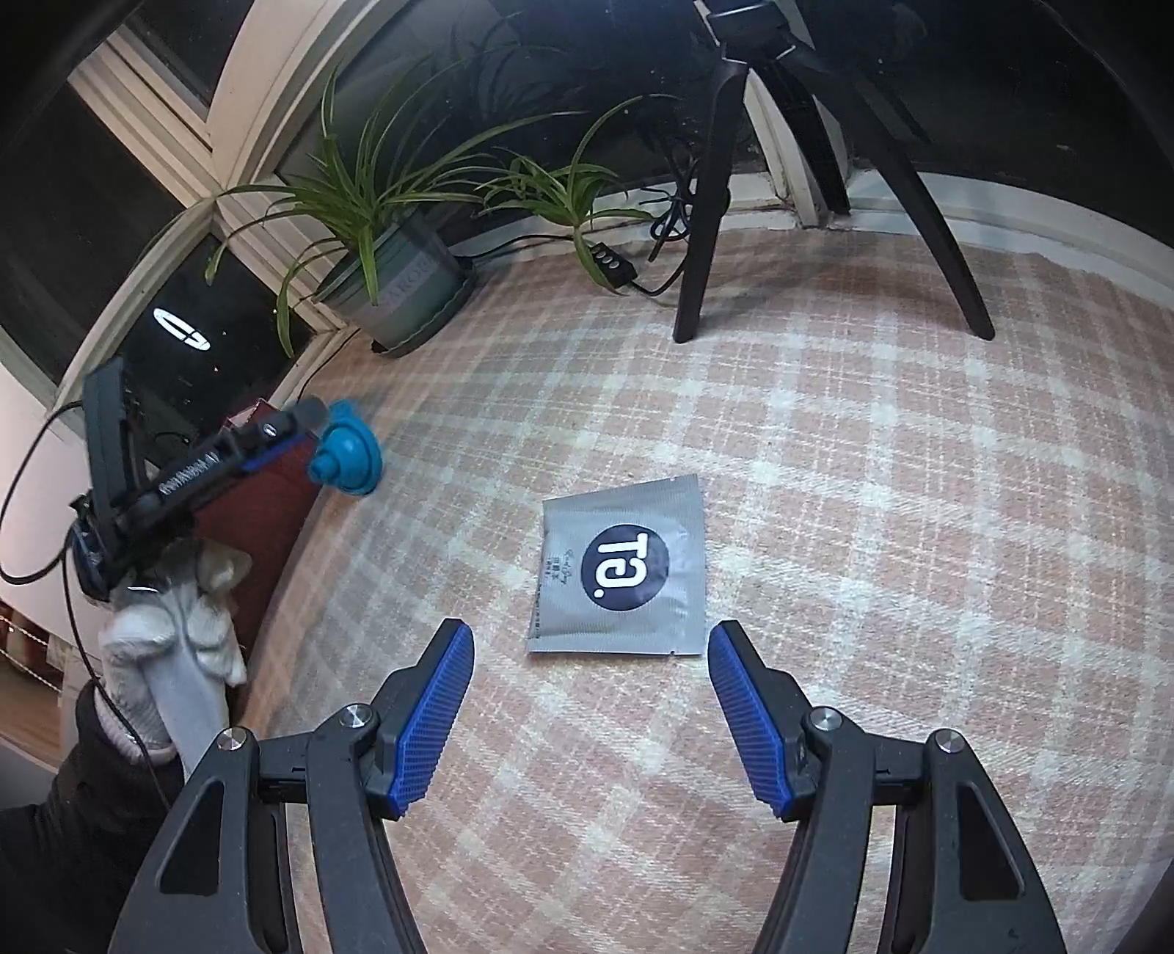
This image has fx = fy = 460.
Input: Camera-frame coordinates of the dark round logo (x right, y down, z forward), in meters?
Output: (0.014, 0.025, 0.184)
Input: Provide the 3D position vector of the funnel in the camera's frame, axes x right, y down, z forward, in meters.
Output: (-0.175, -0.035, 0.294)
